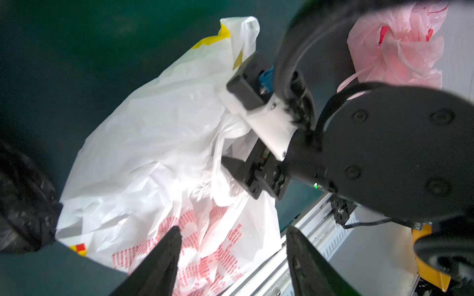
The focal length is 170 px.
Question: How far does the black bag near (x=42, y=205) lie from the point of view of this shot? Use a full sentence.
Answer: The black bag near (x=42, y=205) is at a depth of 6.1 inches.

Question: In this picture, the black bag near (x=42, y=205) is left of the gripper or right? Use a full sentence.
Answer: To grasp the black bag near (x=42, y=205), the jaws have to slide left.

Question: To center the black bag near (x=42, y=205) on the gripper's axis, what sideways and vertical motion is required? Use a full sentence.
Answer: The alignment correction needed for the black bag near (x=42, y=205) in the tool frame is 7.1 inches to the left and 1.1 inches down.

